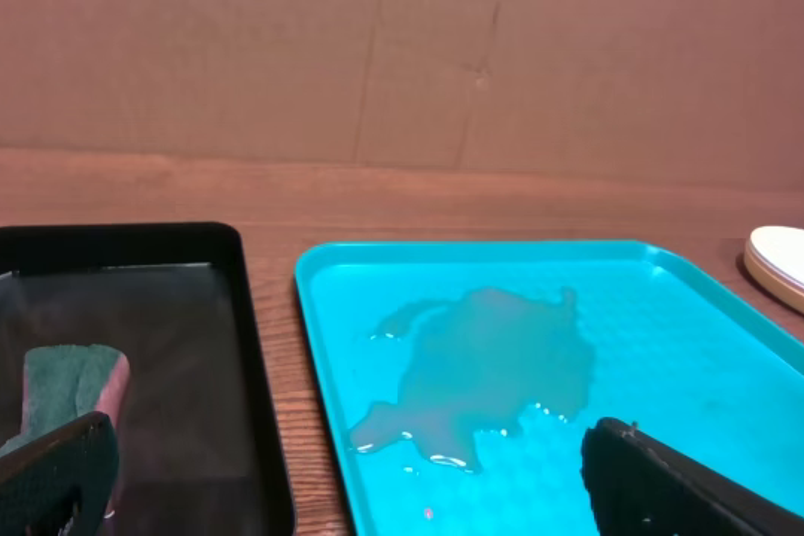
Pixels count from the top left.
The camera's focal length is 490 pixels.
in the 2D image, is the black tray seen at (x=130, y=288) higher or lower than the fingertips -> Higher.
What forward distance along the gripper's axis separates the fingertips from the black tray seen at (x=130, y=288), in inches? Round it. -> 10 in.
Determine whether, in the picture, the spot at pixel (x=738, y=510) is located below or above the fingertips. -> Below.
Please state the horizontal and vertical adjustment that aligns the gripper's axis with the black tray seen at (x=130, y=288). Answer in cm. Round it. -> 17 cm to the left, 10 cm down.
